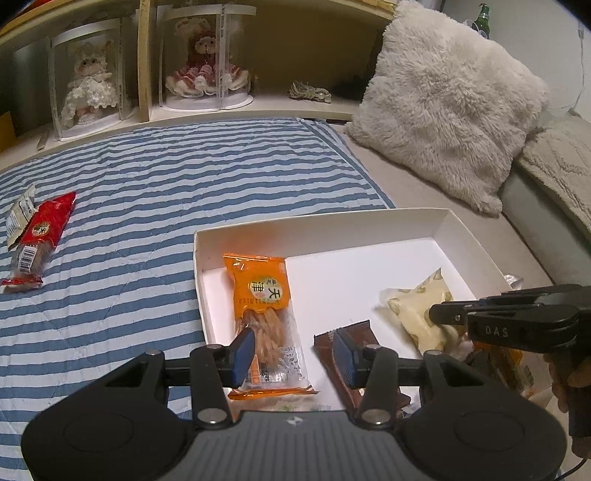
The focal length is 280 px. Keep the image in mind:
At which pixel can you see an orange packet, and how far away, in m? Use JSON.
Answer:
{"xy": [261, 293], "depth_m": 0.210}

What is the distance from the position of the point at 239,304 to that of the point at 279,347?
0.04 meters

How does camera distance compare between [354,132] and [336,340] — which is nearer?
[336,340]

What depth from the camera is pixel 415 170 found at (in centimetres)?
48.1

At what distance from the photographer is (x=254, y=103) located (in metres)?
0.53

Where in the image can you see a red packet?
[45,225]

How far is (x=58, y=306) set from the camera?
7.08 inches

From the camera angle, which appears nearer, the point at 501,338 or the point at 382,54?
the point at 501,338

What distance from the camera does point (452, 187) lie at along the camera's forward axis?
1.465 feet

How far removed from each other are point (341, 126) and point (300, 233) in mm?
393

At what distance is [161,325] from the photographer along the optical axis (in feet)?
0.66

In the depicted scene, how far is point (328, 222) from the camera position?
0.27 m

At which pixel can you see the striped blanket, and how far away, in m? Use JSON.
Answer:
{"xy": [165, 177], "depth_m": 0.321}

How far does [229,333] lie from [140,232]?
0.14 m

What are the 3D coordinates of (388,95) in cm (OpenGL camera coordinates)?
(16.7, 26.7, -43.9)

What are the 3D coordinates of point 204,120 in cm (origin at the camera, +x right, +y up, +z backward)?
(-16.2, 22.1, -45.3)

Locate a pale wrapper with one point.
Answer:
(19,214)

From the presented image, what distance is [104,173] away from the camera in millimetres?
304

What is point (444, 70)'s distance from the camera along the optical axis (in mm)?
363

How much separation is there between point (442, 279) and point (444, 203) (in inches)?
9.60

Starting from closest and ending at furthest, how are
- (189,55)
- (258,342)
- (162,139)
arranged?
(258,342) → (162,139) → (189,55)
